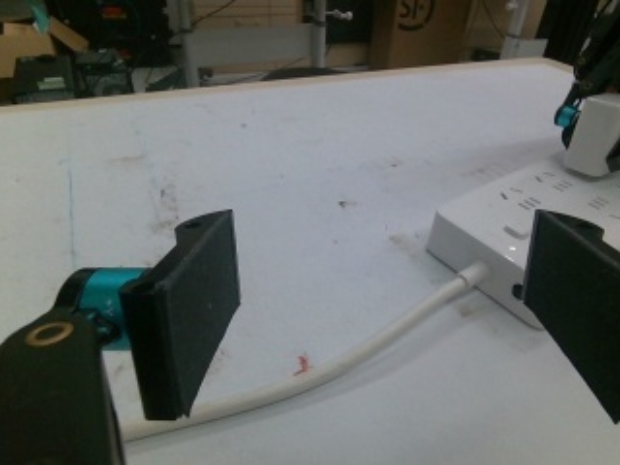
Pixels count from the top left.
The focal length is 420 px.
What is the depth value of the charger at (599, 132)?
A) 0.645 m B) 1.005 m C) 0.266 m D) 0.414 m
C)
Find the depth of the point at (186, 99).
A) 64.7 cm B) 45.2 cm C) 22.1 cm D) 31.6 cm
B)
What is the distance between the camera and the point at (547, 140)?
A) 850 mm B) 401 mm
B)
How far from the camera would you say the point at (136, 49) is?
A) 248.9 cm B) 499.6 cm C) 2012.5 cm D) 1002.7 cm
A)
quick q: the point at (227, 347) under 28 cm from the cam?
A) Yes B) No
A)
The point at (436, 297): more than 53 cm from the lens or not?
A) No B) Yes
A)
